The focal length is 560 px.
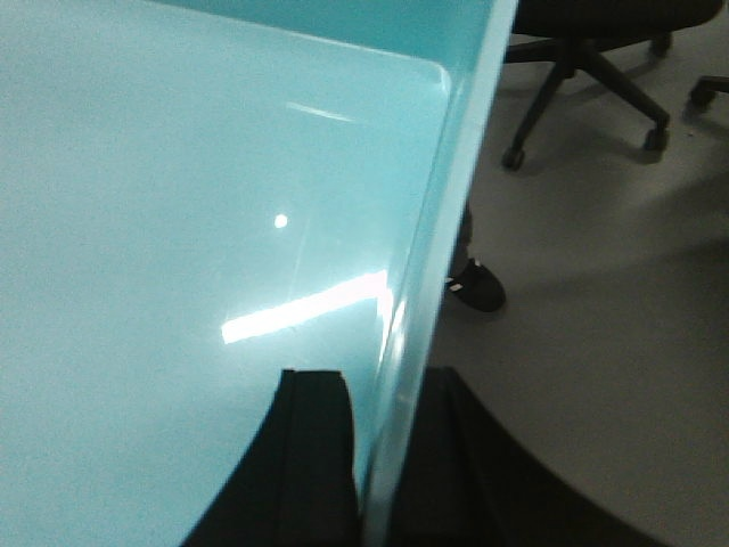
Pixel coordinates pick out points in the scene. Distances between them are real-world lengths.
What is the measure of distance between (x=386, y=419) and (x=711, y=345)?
136.3cm

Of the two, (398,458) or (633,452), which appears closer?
(398,458)

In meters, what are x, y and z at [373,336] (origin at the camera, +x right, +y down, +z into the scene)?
(0.003, 0.027, 0.184)

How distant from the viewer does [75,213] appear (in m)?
0.20

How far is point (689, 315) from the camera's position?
49.26 inches

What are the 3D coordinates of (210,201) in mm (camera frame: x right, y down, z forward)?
(-54, -19, 196)

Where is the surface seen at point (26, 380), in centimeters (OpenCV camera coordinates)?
(-11.0, 4.1, 18.5)

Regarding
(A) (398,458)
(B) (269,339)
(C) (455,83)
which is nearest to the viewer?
(A) (398,458)

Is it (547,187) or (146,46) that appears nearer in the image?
(146,46)

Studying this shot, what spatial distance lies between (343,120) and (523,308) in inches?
44.95

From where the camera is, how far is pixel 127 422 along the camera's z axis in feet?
0.55

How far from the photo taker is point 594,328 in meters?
1.24

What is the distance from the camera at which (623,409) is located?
1.16 meters

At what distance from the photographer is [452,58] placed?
0.688 ft

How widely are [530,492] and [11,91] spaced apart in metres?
0.23

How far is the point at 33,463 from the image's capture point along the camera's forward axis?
6.95 inches

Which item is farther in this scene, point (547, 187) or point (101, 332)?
point (547, 187)

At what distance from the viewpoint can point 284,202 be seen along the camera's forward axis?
0.618ft

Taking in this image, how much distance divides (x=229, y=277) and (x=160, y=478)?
60 millimetres

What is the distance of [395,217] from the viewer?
199 mm

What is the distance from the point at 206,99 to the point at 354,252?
0.09 meters

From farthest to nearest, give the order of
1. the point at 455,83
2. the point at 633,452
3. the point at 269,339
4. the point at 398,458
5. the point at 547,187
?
1. the point at 547,187
2. the point at 633,452
3. the point at 455,83
4. the point at 269,339
5. the point at 398,458

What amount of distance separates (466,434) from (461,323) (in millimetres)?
1211
